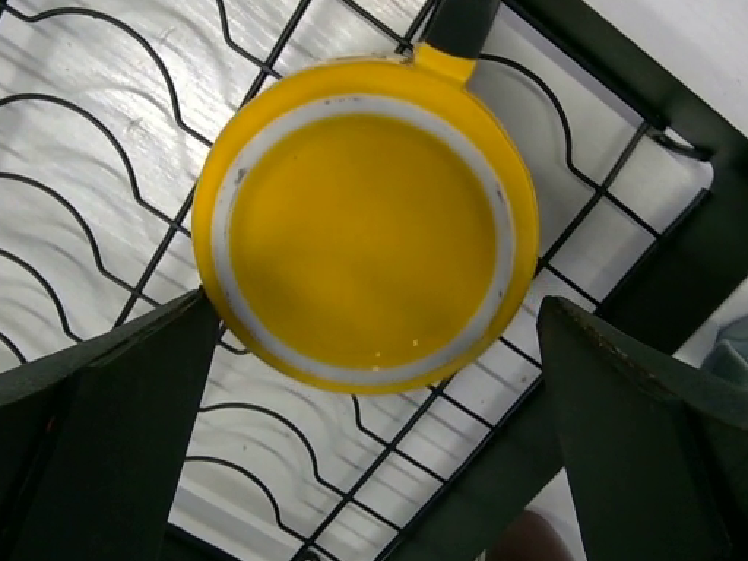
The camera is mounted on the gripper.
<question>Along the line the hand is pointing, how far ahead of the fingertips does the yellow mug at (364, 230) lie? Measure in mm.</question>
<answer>5 mm</answer>
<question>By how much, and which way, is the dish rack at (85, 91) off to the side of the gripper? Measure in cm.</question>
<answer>left by 12.4 cm</answer>
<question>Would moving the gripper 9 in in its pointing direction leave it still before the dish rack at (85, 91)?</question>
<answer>no</answer>
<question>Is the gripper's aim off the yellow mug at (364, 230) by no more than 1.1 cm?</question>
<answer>no</answer>
